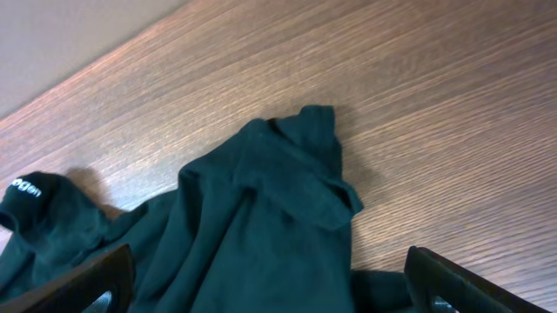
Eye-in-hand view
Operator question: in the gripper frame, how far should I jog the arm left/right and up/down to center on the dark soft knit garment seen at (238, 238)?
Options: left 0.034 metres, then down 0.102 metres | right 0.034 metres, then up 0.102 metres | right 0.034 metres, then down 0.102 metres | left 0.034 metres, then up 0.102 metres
left 0.034 metres, then down 0.102 metres
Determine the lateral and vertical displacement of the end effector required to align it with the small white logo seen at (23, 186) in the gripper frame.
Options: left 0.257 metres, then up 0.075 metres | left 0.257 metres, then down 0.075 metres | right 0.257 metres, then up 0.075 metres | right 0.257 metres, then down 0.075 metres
left 0.257 metres, then down 0.075 metres
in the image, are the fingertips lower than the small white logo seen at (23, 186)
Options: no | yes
yes
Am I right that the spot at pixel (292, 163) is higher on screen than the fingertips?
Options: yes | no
yes
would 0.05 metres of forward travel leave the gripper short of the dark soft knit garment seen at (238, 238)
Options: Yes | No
Yes
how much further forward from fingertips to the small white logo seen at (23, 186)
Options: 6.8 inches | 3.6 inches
6.8 inches
